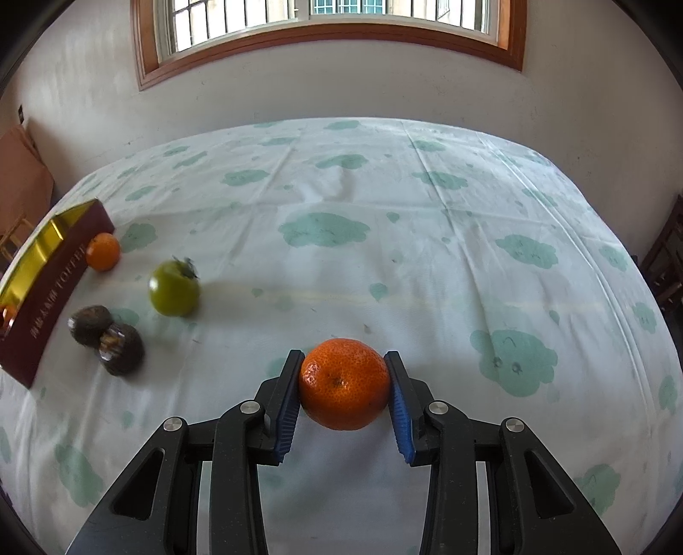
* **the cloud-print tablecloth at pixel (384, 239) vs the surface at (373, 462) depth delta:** 0.10 m
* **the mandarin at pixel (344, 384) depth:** 0.09 m
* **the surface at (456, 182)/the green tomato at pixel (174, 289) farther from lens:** the surface at (456, 182)
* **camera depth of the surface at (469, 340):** 0.14 m
